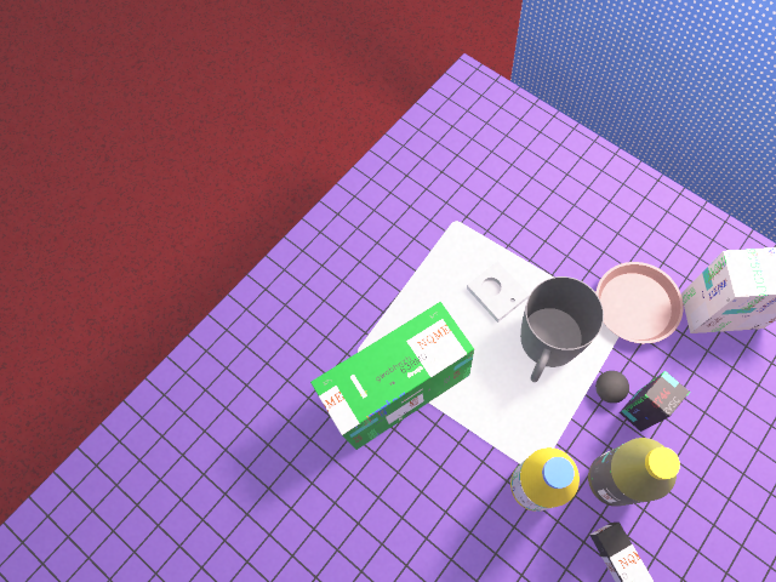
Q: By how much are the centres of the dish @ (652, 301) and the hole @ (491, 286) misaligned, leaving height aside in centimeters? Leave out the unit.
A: 20.3
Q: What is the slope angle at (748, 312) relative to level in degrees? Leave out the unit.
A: 90
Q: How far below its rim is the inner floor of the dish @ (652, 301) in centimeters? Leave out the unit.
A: 1.6
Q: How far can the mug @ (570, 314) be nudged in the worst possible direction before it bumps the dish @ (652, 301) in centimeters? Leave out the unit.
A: 2.6
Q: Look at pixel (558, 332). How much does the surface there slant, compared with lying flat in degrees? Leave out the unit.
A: 0
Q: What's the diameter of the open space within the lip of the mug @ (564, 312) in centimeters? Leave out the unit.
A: 9.3
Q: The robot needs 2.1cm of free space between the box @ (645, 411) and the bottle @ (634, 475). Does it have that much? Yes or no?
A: yes
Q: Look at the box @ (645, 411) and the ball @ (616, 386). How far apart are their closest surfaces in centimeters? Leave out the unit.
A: 0.7
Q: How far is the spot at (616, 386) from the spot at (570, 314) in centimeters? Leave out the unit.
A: 12.0
